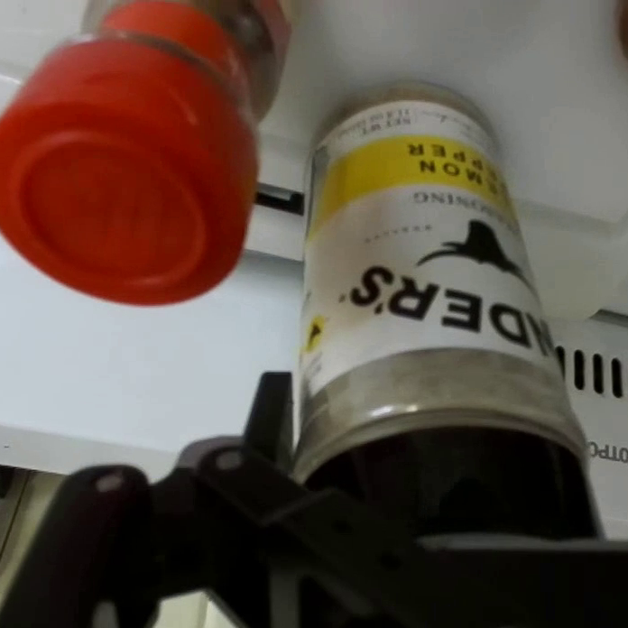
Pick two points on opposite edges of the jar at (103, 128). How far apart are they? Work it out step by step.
Physical size ≈ 4.0 cm
Opposite edges: (6, 108), (257, 161)
Apparent size = √((257 - 6)² + (161 - 108)²) = 257 px
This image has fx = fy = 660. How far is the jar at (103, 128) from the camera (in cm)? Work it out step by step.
Distance from the camera = focal length · physical size / apparent size = 660 · 4.0 / 257 = 10.3 cm
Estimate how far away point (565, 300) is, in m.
0.284
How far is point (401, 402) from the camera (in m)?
0.132
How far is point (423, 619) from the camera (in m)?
0.072
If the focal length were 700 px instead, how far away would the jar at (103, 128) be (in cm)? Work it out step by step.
Distance from the camera = focal length · physical size / apparent size = 700 · 4.0 / 257 = 10.9 cm
